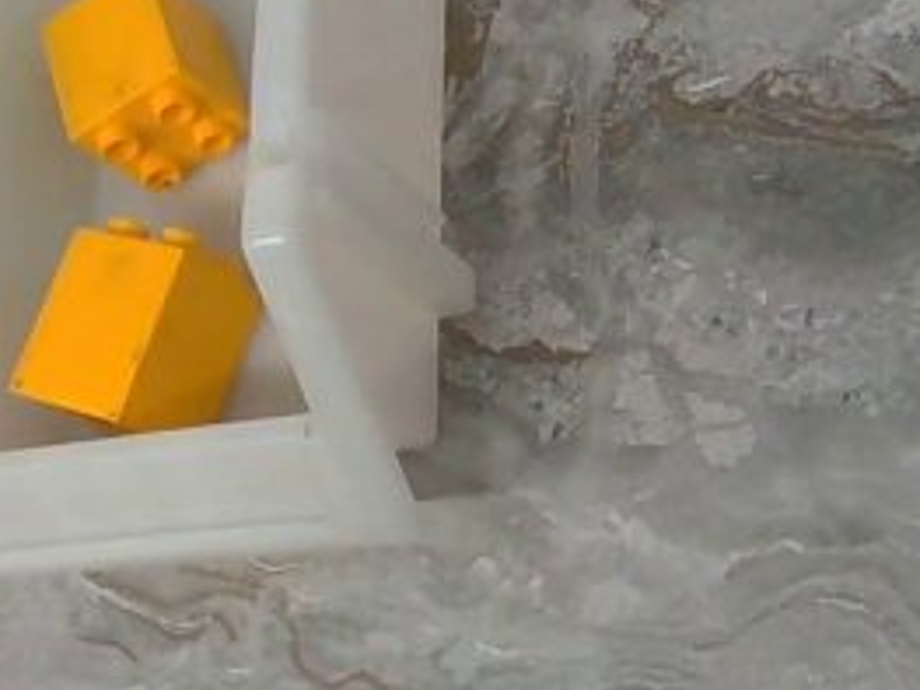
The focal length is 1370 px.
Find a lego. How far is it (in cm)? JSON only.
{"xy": [141, 54], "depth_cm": 31.5}
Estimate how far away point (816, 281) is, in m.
0.268
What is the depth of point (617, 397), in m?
0.275
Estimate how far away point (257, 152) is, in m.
0.233
